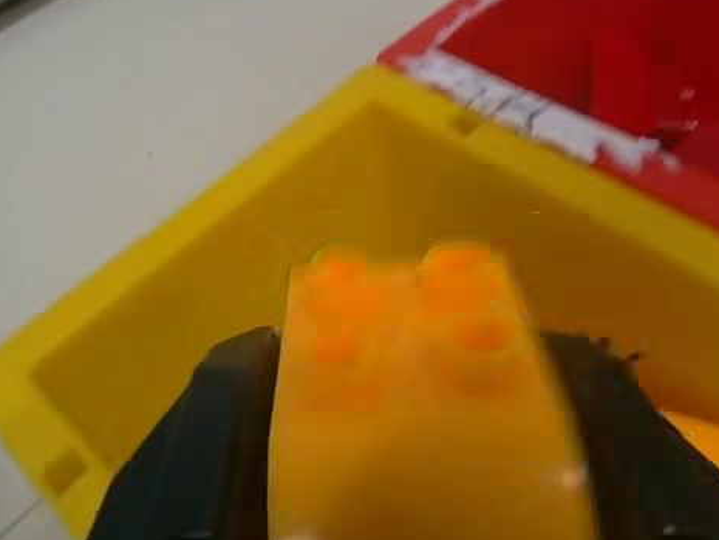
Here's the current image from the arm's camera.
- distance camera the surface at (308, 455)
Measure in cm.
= 6.6
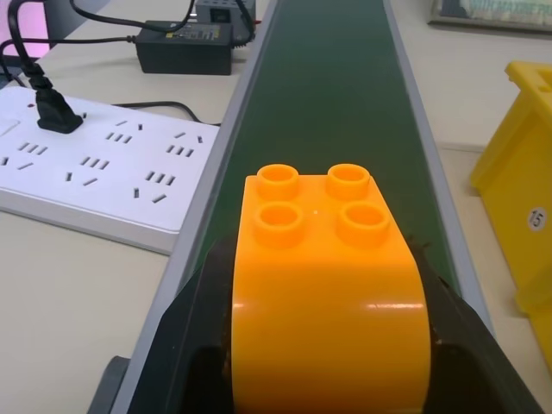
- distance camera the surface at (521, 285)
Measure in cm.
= 18.1
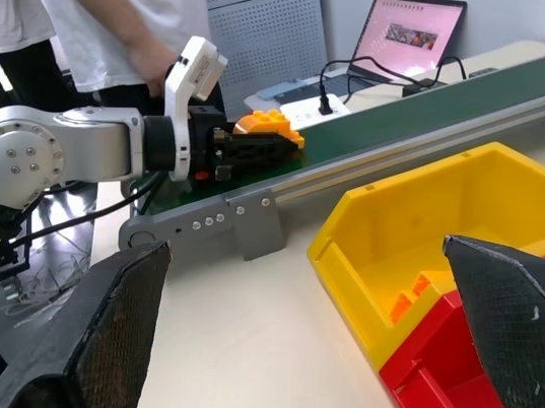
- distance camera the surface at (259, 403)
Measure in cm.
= 25.9
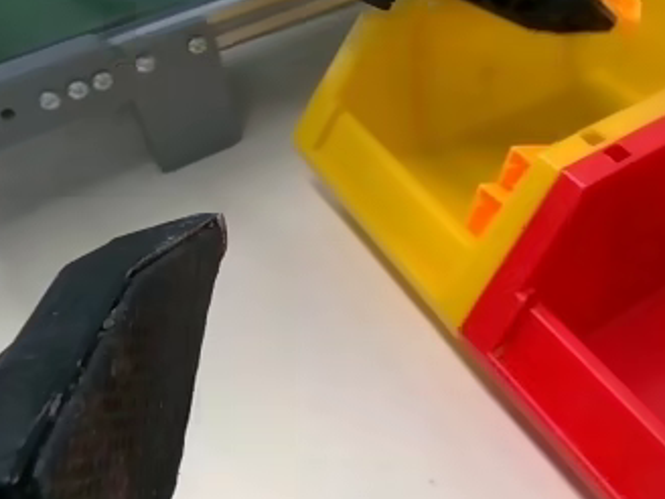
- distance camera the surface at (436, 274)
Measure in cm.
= 26.7
